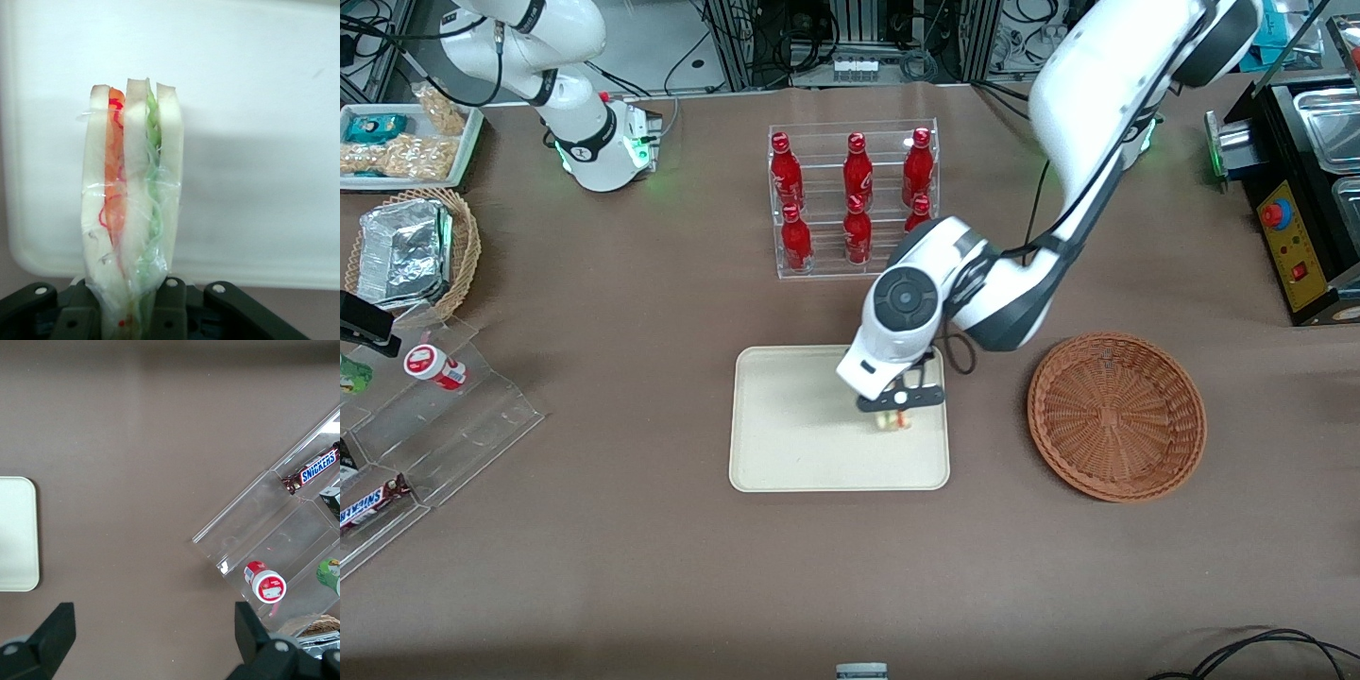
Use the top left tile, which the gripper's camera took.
1. How long would a straight line from the wrapped sandwich at (132, 198) to the tray at (283, 142) be, in centimeters?
19.0 cm
2. Report the depth value at the wrapped sandwich at (132, 198). Use centimeters.
11.2 cm
3. How far into the scene is the tray at (283, 142), counting from the camera, in centimeters?
25.5 cm
4. Camera-to-pixel (91, 202) range, in centimeters?
11.2 cm
5. How far into the scene is pixel (336, 292), counting from the camera, in centimeters?
30.9 cm
6. If you stretched a string from pixel (336, 292) straight to pixel (186, 41), how long would it be, in centimeters?
30.6 cm
7. Tell me how far into the scene pixel (38, 168) sits, measured from the camera. Use centimeters.
24.5 cm
